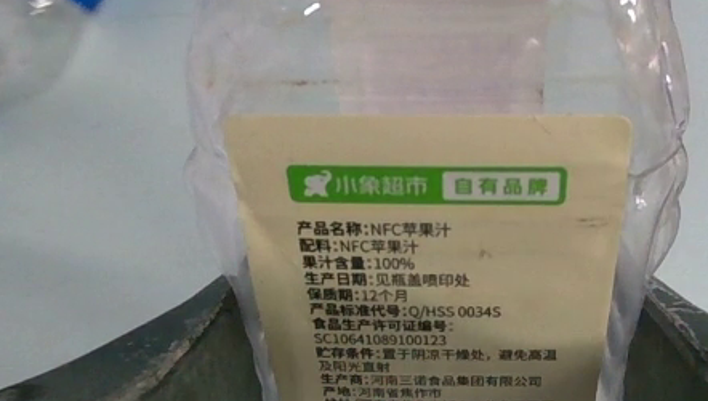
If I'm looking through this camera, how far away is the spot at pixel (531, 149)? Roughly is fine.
Close to 8 centimeters.
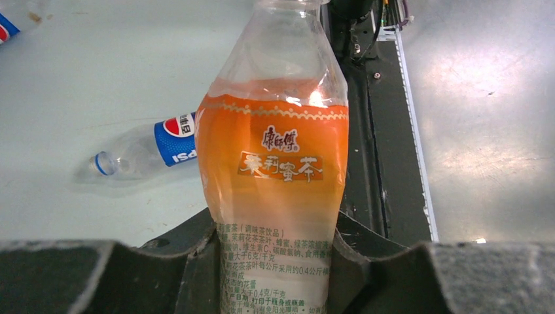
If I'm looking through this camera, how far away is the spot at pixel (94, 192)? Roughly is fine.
Close to 36 centimeters.
